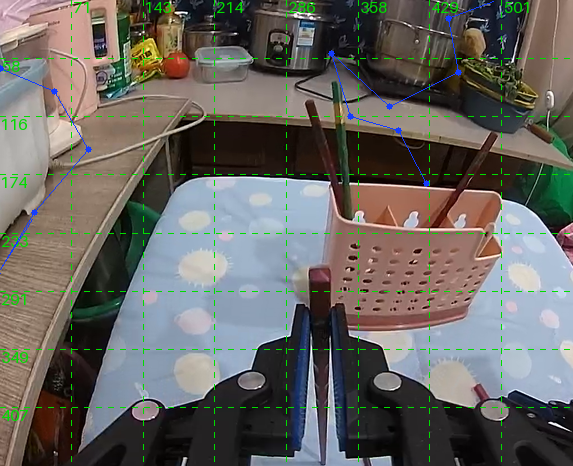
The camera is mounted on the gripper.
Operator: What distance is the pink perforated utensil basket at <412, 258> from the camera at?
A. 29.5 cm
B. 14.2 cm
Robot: A
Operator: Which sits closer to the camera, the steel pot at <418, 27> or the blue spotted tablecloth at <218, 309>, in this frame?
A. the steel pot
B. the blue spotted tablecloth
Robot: B
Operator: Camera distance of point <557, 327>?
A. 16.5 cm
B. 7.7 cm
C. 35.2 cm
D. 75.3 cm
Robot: C
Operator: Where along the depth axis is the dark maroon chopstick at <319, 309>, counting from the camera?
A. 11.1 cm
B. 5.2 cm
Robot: A
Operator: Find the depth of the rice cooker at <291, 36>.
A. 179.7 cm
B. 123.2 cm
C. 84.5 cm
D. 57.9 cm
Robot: C
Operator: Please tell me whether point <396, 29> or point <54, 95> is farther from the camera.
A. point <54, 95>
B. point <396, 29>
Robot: B
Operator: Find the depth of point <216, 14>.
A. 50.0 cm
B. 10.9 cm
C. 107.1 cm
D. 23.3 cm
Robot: C
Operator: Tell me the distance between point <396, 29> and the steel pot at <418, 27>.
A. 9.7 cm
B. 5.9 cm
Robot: B
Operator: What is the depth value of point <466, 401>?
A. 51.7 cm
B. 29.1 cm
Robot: B
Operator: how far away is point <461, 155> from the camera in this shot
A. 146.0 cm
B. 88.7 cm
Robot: B
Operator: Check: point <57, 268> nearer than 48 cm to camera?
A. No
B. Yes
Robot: B
